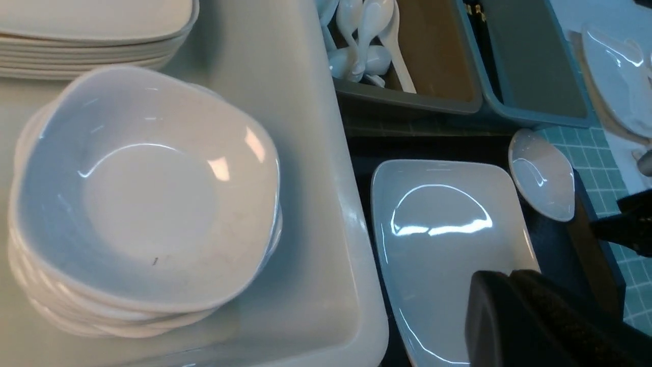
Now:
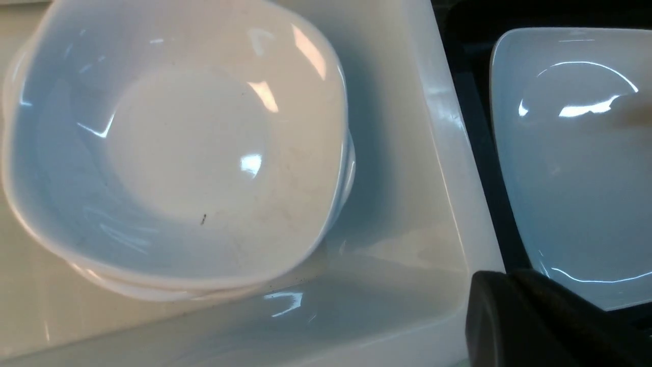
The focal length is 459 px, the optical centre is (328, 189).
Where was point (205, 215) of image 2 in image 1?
[156, 258]
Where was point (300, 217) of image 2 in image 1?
[237, 262]
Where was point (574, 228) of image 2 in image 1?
[433, 317]
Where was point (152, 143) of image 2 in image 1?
[124, 193]
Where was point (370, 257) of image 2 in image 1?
[276, 316]
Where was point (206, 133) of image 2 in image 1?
[167, 192]
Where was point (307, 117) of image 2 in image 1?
[249, 190]
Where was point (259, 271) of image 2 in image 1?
[203, 298]
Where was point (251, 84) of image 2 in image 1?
[208, 161]
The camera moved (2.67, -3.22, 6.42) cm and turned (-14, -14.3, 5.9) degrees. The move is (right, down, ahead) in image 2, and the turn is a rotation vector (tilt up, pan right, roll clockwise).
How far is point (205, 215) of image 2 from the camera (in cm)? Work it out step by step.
In image 1: (156, 258)
Lens distortion: small
Without the rotation = (156, 258) rotated by (14, 14.3, -5.9) degrees = (281, 155)
Disparity in x = 281 - 205 = 76 px
Pixels from centre = 281 - 328 = -47 px
Depth = (focal length * move right - pixels from centre * move ahead) / disparity = (459 * 2.67 - (-47) * 6.42) / 76 = (1225.53 - (-301.74)) / 76 = 1527.27 / 76 = 20.1 cm
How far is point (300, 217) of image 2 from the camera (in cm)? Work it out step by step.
In image 1: (237, 262)
Lens distortion: small
Without the rotation = (237, 262) rotated by (14, 14.3, -5.9) degrees = (355, 151)
Disparity in y = 151 - 217 = -66 px
Pixels from centre = 151 - 189 = -38 px
Depth = (focal length * move down - pixels from centre * move ahead) / disparity = (459 * (-3.22) - (-38) * 6.42) / (-66) = (-1477.98 - (-243.96)) / (-66) = -1234.02 / (-66) = 18.7 cm
